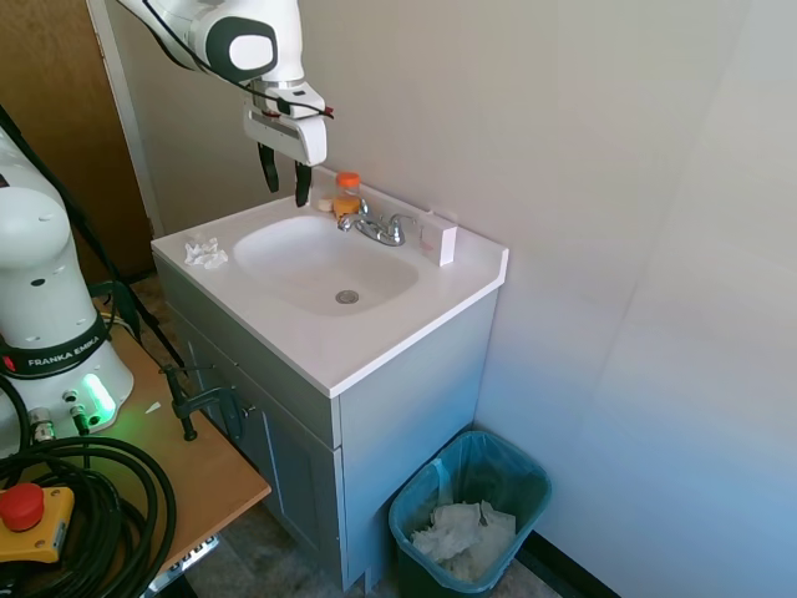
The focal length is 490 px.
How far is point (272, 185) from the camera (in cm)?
94.5
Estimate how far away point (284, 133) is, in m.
0.828
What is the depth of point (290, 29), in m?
0.741
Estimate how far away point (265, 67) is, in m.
0.726
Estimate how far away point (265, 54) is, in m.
0.714
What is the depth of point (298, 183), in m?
0.873
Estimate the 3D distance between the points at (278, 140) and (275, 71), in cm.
11.7
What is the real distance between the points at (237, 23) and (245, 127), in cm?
24.8
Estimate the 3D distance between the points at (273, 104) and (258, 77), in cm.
4.7
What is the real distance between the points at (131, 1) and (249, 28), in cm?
16.1
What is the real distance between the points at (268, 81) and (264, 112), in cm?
6.0
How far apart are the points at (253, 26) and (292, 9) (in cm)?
8.3
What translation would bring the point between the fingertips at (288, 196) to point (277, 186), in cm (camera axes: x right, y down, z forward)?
-2.7, -2.4, 2.1
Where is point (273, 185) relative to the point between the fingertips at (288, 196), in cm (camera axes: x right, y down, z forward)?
-3.2, -2.5, 1.3
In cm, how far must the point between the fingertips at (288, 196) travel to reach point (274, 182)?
4.3
